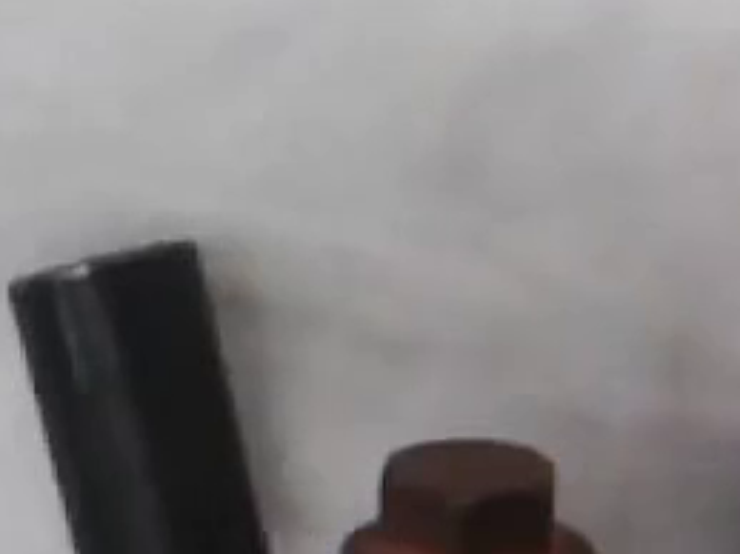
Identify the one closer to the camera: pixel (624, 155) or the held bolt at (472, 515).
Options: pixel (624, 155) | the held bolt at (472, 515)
the held bolt at (472, 515)
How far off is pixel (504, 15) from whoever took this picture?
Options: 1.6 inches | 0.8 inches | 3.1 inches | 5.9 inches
5.9 inches
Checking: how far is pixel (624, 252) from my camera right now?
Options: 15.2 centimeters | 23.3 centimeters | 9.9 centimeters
15.2 centimeters
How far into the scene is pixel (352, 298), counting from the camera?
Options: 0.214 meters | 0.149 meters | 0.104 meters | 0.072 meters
0.149 meters
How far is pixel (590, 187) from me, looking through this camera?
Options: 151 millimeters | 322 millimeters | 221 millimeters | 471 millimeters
151 millimeters
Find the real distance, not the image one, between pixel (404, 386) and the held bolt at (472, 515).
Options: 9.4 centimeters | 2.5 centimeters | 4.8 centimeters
4.8 centimeters
